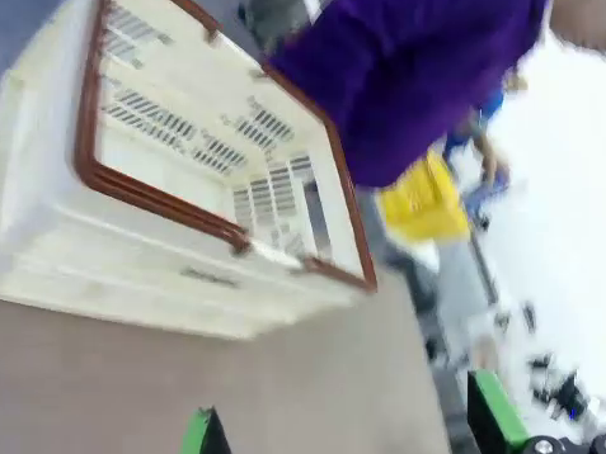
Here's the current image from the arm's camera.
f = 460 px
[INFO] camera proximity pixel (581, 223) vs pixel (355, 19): Pixel (355, 19)
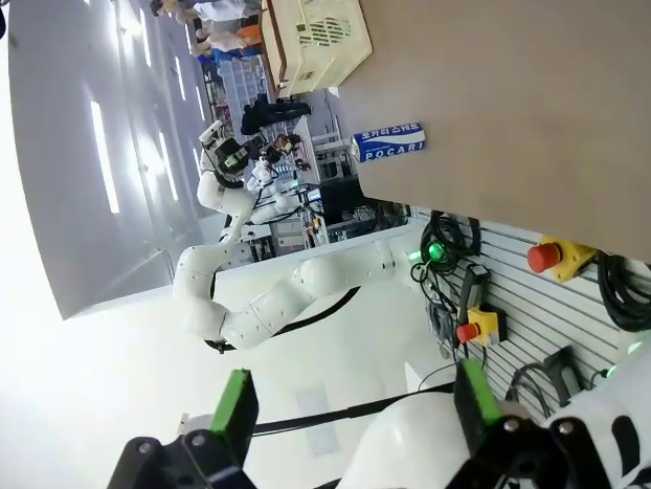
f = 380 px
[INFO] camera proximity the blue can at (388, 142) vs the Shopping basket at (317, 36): The blue can
